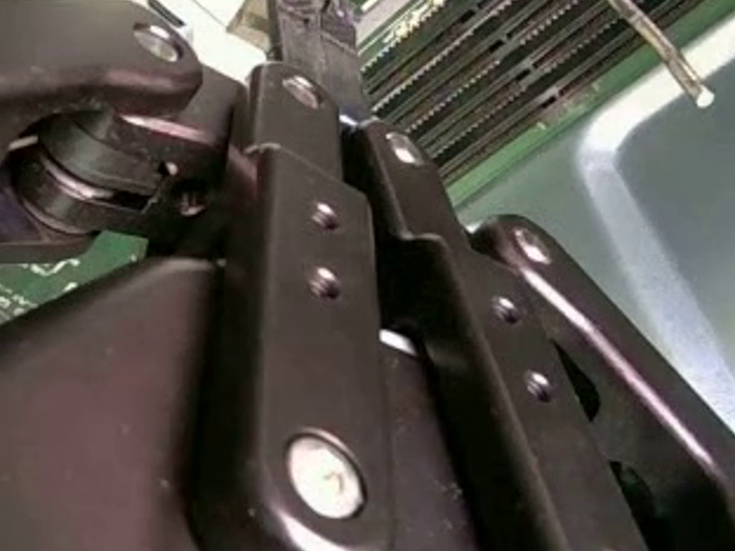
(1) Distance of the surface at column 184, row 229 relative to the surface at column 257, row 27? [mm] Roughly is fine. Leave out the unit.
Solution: 60
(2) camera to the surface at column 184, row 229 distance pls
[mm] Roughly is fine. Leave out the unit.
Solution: 118
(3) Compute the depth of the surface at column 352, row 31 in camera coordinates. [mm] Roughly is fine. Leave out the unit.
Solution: 159
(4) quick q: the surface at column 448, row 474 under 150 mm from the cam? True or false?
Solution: true
